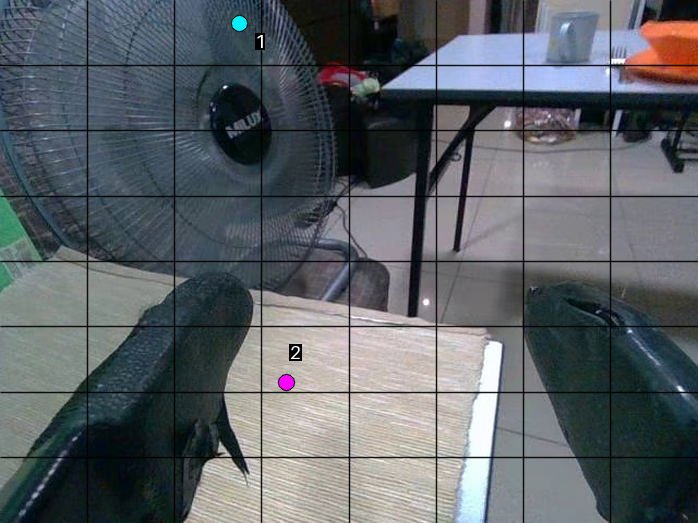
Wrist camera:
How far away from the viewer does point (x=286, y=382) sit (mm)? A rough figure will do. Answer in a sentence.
It's roughly 228 millimeters from the lens.
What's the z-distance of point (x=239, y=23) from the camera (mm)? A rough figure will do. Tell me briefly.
Roughly 507 millimeters.
